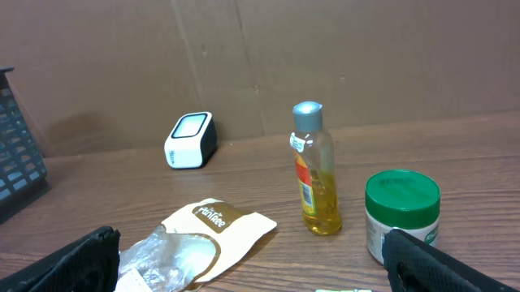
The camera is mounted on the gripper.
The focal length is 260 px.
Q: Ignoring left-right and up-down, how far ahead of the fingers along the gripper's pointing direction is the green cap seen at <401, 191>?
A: About 14.1 cm, forward only.
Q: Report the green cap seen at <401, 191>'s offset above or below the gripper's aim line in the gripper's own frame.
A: You'd move 7.4 cm down.
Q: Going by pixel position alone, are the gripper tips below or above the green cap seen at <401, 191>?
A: The gripper tips appear below the green cap seen at <401, 191> in the 2D image.
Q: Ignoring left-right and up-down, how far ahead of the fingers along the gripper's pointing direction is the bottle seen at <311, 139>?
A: About 19.1 cm, forward only.
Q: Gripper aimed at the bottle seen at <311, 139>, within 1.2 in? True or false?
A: false
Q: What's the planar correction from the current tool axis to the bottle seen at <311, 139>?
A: Go 5.7 cm right and 4.2 cm down.
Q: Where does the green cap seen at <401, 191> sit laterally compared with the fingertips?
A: It's 13.8 cm right.
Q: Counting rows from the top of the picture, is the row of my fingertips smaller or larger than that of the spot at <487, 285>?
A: The row number is smaller for the fingertips.
